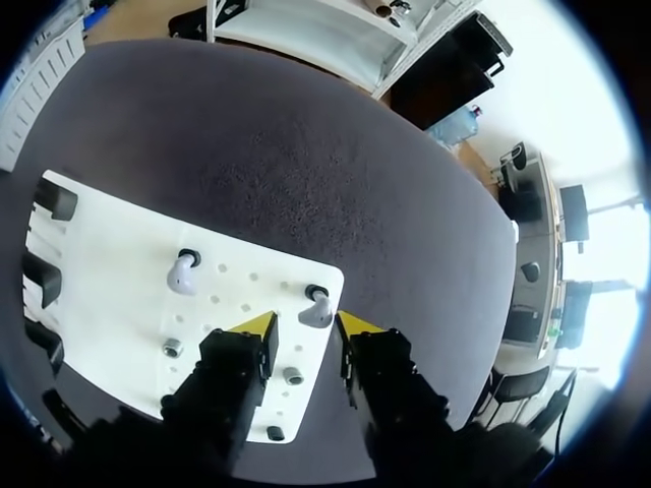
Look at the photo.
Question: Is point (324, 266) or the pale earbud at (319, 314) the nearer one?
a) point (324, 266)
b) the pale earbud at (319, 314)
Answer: b)

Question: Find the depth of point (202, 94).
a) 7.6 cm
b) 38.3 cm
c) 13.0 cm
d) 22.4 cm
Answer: c)

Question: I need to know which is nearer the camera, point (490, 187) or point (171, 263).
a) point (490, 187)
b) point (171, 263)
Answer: b)

